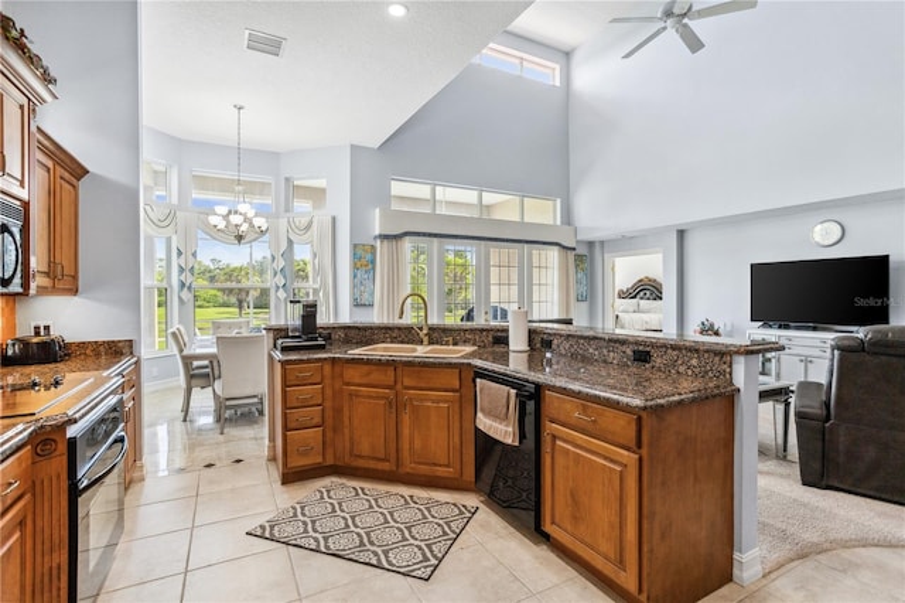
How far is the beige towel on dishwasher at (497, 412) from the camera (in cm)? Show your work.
Edge pixels: (498, 383), (498, 441)
Real span ≈ 32.4 cm
Apparent span = 441 - 383 = 58 px
Focal length ≈ 440 px
Depth = focal length * real span / apparent span = 440 * 32.4 / 58 = 245.8 cm
